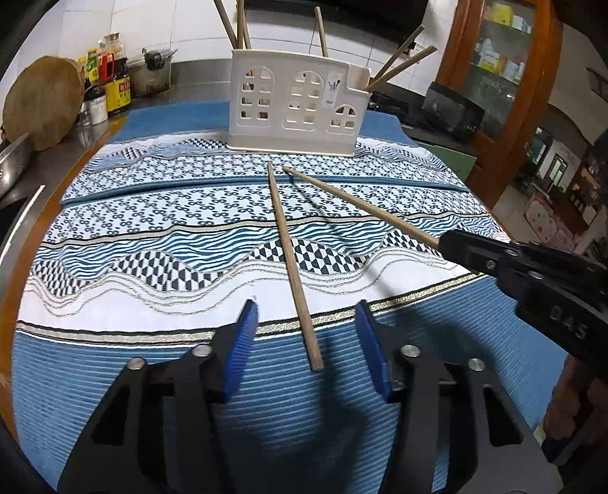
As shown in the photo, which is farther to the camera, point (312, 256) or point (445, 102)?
point (445, 102)

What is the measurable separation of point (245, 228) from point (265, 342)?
0.101m

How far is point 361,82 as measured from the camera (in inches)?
11.22

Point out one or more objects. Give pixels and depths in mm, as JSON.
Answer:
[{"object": "patterned blue cloth", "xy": [152, 236], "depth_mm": 177}, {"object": "white utensil holder", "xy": [296, 110], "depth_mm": 267}]

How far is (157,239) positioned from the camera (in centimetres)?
17.6

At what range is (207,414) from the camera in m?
0.046

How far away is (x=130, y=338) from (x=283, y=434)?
0.116 meters

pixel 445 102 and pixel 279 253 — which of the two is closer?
pixel 279 253

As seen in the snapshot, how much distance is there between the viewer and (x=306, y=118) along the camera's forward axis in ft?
0.915

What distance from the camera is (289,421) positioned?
0.108 m

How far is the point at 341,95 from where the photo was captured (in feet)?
0.851

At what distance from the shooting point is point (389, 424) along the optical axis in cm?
11.1

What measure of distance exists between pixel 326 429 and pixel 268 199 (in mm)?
210

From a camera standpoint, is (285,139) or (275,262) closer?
(275,262)

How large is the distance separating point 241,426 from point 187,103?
1.893 feet

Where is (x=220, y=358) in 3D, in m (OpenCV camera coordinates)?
(-0.031, 0.041, 0.073)

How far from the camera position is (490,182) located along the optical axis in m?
0.954

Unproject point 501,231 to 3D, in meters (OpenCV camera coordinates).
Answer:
(0.342, -0.025, 0.305)
